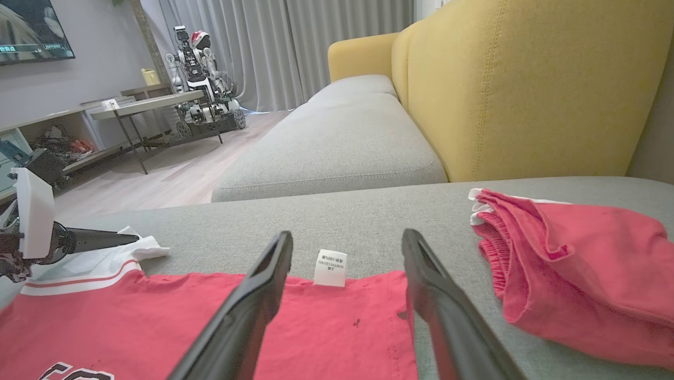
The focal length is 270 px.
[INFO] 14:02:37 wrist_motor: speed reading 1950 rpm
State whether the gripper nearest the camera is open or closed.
The gripper is open, with its two dark fingers spread apart.
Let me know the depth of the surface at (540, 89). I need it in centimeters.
42cm
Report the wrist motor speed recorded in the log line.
The recorded wrist motor speed is 1950 rpm.
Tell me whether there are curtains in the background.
Yes, grey curtains.
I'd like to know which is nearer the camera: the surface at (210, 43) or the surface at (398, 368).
The surface at (398, 368)
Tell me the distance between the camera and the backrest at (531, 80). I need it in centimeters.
42cm
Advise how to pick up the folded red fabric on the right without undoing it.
Grip it gently through all of its folded layers and lift it slowly, keeping it level.
